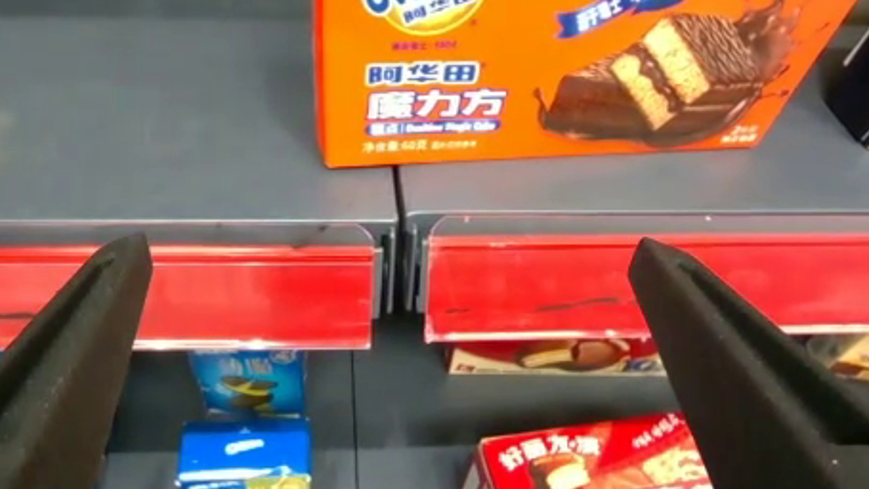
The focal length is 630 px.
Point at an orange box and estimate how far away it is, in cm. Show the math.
Location: (564, 46)
Endpoints: (316, 49), (820, 49)
Span in pixels = 820 - 316 = 504 px
Actual span: about 17.5 cm
Depth = focal length * actual span / span in pixels = 630 * 17.5 / 504 = 21.9 cm
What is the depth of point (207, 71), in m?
0.28
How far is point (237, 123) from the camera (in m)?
0.26
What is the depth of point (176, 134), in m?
0.25
